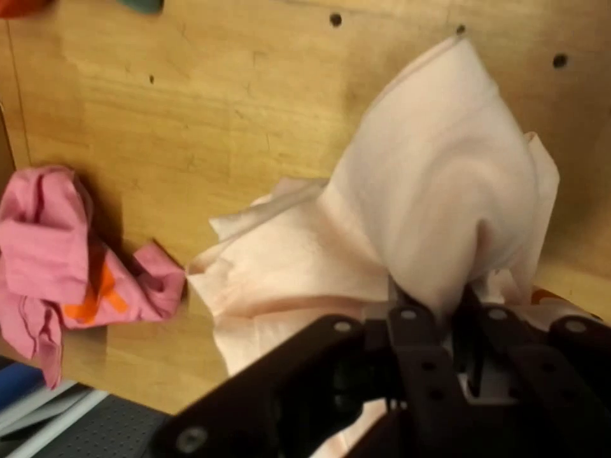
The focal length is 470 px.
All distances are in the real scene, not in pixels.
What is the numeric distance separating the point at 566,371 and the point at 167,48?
1.281 feet

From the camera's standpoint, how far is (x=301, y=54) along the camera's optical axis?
362 mm

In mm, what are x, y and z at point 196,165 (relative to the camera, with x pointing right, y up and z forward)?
(-97, 57, 429)

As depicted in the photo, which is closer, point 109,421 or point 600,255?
point 600,255

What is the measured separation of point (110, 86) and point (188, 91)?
0.077 metres

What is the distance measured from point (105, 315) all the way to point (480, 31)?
15.51 inches

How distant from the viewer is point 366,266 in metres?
0.169

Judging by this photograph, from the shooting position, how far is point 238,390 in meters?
0.098

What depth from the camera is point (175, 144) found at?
0.428 metres

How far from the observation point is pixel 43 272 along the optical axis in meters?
0.432

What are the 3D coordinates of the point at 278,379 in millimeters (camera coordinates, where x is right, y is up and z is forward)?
(-6, -32, 100)

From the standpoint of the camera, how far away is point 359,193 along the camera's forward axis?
162 millimetres

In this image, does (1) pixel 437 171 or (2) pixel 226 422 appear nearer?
(2) pixel 226 422

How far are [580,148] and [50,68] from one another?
17.70 inches

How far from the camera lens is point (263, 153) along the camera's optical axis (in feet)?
1.327

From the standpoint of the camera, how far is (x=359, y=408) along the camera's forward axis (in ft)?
0.403

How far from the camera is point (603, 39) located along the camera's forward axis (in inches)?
11.48

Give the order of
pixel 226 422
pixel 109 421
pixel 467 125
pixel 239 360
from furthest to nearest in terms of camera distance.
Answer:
1. pixel 109 421
2. pixel 239 360
3. pixel 467 125
4. pixel 226 422

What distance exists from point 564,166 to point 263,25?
24.9cm

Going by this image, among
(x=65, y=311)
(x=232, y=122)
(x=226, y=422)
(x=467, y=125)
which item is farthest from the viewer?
(x=65, y=311)

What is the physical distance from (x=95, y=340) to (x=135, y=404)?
802mm

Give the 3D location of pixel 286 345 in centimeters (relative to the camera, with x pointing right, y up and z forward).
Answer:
(-0.4, -2.8, 11.4)

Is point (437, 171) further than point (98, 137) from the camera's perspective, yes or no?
No
